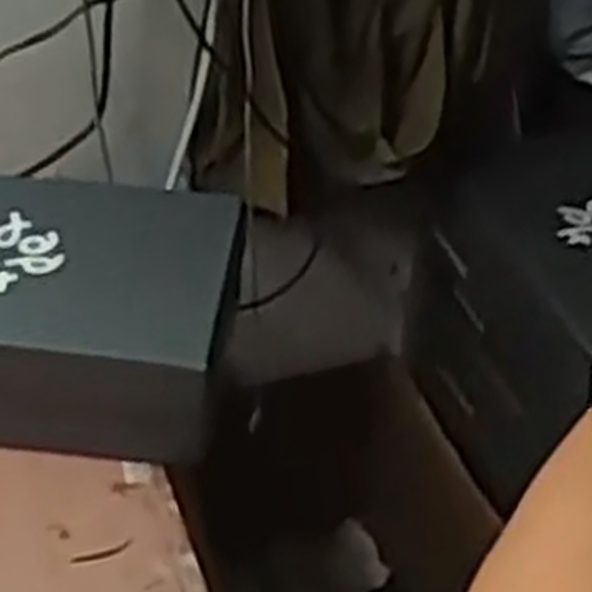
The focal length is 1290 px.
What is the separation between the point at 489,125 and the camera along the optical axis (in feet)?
3.913

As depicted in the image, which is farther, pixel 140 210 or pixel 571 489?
pixel 140 210

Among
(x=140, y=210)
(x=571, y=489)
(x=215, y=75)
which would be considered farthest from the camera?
(x=215, y=75)

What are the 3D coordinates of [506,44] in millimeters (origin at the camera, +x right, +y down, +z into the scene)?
(179, -215, 1154)

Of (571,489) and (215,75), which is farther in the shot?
(215,75)

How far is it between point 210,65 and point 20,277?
290 millimetres

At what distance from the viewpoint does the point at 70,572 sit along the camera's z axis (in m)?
0.764

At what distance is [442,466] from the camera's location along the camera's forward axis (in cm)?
127.2

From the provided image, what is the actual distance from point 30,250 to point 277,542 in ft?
2.374

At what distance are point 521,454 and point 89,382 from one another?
1.694 feet

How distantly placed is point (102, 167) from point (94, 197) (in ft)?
0.827

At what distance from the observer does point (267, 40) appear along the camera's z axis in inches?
40.29

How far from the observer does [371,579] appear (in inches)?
61.76

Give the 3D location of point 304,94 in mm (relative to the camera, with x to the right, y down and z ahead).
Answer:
(6, -163, 1068)

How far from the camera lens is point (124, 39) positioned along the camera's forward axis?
3.384 feet

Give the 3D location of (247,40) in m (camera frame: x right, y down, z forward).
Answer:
(-0.039, -0.199, 1.031)

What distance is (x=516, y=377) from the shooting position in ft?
3.843

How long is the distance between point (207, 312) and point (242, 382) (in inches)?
18.56

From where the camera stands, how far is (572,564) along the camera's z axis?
1.345 ft

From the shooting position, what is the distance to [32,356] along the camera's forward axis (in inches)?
30.66

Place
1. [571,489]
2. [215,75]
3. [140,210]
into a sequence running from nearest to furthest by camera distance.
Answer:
1. [571,489]
2. [140,210]
3. [215,75]

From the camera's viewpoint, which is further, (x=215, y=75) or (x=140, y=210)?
(x=215, y=75)

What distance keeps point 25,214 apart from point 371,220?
442mm
